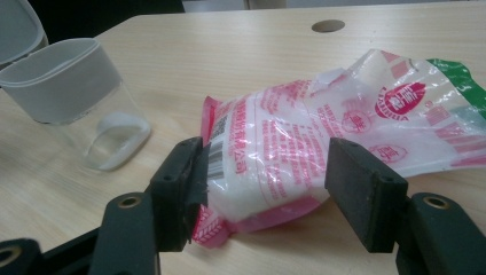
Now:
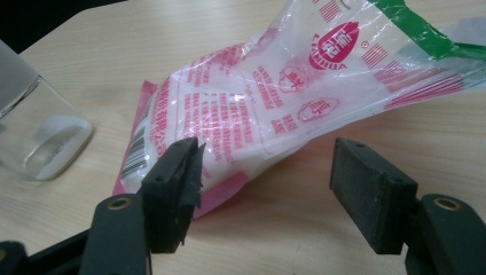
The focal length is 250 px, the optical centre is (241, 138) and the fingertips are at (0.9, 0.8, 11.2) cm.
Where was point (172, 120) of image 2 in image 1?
[251, 141]
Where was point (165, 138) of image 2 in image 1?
[245, 155]
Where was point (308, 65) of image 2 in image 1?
[373, 112]
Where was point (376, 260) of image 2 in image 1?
out of view
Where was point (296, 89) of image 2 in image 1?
[358, 131]
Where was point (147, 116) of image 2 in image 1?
[223, 132]
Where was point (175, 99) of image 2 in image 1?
[253, 122]
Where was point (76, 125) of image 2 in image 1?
[135, 125]
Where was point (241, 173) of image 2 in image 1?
[311, 198]
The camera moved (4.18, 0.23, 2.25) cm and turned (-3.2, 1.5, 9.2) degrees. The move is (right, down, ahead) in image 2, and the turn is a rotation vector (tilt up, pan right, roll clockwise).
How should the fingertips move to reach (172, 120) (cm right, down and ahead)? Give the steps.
In image 1: (251, 141)
Lens distortion: small
Corrected for the turn = (251, 141) rotated by (3.2, -1.5, -9.2) degrees = (244, 126)
Parallax in x = 244 - 172 = 72 px
Pixels from centre = 244 - 241 = 3 px
Depth = (focal length · move right - pixels from centre · move ahead) / parallax = (250 · 4.18 - 3 · 2.25) / 72 = (1045 - 6.75) / 72 = 1038.25 / 72 = 14.4 cm
Right of the camera = (x - centre x) · depth / focal length = (172 - 241) · 14.4 / 250 = -4.0 cm
Down from the camera = (y - centre y) · depth / focal length = (120 - 138) · 14.4 / 250 = -1.0 cm
Offset = (right, down, depth) - fingertips = (-4.0, -1.0, 14.4) - (0.9, 0.8, 11.2) = (-4.9, -1.8, 3.2) cm
Between the fingers? no
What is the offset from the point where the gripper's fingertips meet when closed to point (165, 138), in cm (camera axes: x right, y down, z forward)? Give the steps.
In image 1: (245, 155)
Lens distortion: small
Corrected for the turn = (245, 155) rotated by (3.2, -1.5, -9.2) degrees = (240, 141)
Parallax in x = 240 - 165 = 75 px
Pixels from centre = 240 - 241 = -1 px
Depth = (focal length · move right - pixels from centre · move ahead) / parallax = (250 · 4.18 - (-1) · 2.25) / 75 = (1045 - (-2.25)) / 75 = 1047.25 / 75 = 14.0 cm
Right of the camera = (x - centre x) · depth / focal length = (165 - 241) · 14.0 / 250 = -4.3 cm
Down from the camera = (y - centre y) · depth / focal length = (138 - 138) · 14.0 / 250 = 0.0 cm
Offset = (right, down, depth) - fingertips = (-4.3, 0.0, 14.0) - (0.9, 0.8, 11.2) = (-5.2, -0.8, 2.8) cm
Between the fingers? no
